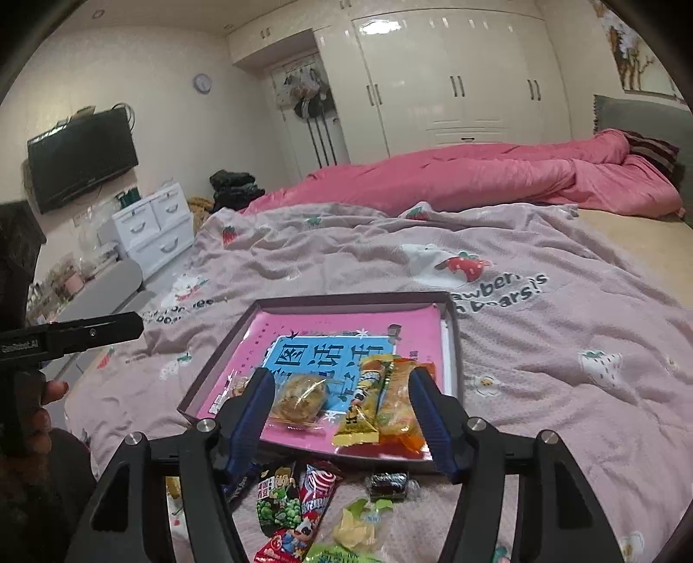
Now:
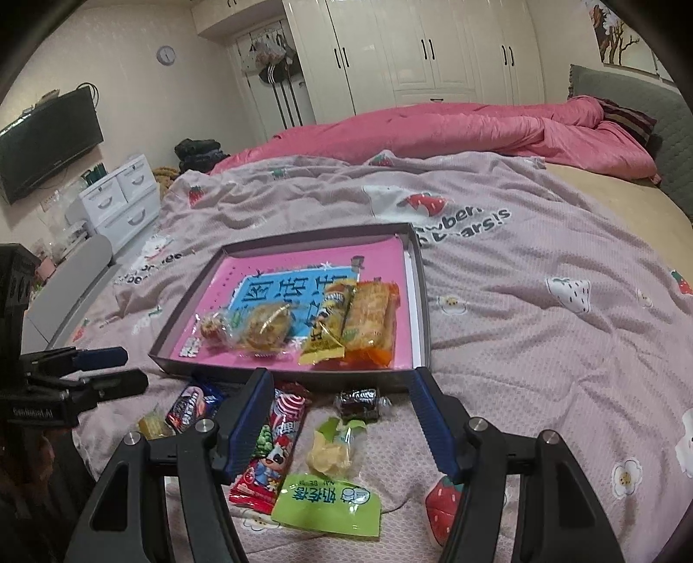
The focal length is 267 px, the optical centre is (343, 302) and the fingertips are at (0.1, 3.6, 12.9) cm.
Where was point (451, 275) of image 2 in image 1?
[487, 350]
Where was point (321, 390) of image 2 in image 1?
[352, 467]
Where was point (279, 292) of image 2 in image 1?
[313, 359]
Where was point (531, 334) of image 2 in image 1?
[560, 417]
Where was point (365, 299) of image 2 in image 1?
[401, 380]
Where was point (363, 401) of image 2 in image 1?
[393, 485]
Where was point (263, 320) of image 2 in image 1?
[298, 394]
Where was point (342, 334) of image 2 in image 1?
[377, 417]
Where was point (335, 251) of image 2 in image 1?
[371, 318]
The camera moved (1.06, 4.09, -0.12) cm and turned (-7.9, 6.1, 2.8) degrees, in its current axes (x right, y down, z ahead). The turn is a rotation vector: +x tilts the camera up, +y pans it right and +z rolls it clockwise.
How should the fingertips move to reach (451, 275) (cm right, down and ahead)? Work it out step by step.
Match in image 1: (487, 350)
Lens distortion: too large to triangulate
Estimated depth ≈ 28.8 cm
Right of the camera ≈ 12.4 cm
Down from the camera ≈ -3.2 cm
Offset = (right, down, depth) - fingertips = (12.4, -3.2, 28.8) - (0.1, 3.6, 12.9) = (12.3, -6.8, 15.9) cm
Is that point where the fingertips would close? no
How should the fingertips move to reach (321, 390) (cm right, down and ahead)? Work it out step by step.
Match in image 1: (352, 467)
Lens distortion: too large to triangulate
Estimated depth ≈ 21.7 cm
Right of the camera ≈ -1.8 cm
Down from the camera ≈ 7.5 cm
Offset = (right, down, depth) - fingertips = (-1.8, 7.5, 21.7) - (0.1, 3.6, 12.9) = (-1.9, 3.9, 8.8) cm
Is that point where the fingertips would close? no
